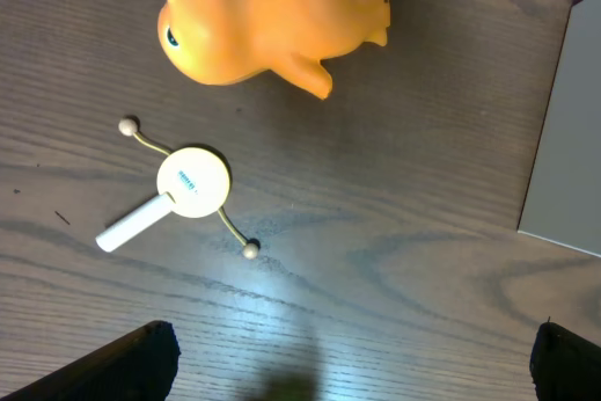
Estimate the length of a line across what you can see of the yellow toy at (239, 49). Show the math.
Actual size ≈ 11.4 cm
Edge pixels: (163, 49), (354, 49)
Size in the image = 354 - 163 = 191 px
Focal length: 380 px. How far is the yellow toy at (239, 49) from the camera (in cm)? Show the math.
Distance = focal length * actual size / size in the image = 380 * 11.4 / 191 = 22.7 cm
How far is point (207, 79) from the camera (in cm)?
23.2
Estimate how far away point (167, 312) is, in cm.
28.6
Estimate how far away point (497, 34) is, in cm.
29.2
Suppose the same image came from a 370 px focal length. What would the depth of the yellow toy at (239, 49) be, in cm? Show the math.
Distance = focal length * actual size / size in the image = 370 * 11.4 / 191 = 22.1 cm
